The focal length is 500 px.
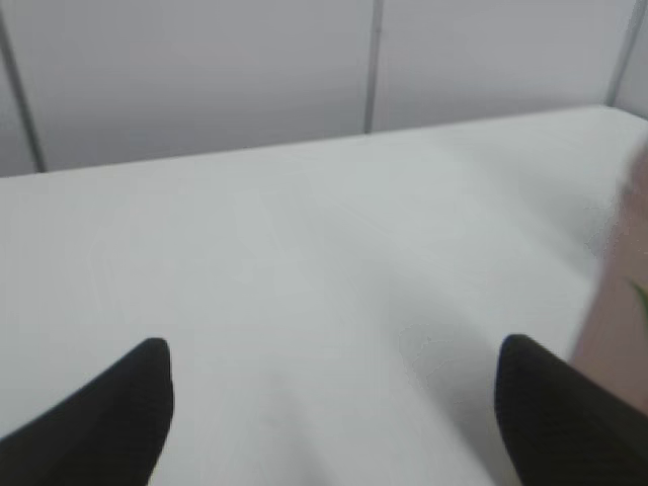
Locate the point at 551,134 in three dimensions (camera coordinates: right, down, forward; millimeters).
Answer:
(251, -102, 554)

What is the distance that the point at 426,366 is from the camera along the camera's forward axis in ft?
0.878

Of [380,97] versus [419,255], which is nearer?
[419,255]

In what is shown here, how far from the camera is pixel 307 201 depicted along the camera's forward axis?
39.7 cm

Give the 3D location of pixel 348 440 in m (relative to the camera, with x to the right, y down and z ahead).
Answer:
(0.011, 0.098, 0.228)

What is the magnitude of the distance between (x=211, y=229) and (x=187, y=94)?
22.8 cm

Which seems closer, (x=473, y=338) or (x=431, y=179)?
(x=473, y=338)

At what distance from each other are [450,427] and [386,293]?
0.095 m

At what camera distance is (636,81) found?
0.689 m

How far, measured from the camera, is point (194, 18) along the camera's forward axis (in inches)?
19.20

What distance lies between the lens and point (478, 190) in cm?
43.4

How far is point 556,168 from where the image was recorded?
0.482 meters

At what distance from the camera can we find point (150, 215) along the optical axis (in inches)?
14.38

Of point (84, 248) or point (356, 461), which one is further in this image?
point (84, 248)

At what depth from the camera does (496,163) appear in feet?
1.577

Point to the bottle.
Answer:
[624, 325]

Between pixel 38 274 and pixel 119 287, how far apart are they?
0.168 feet

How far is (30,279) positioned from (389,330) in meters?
0.214
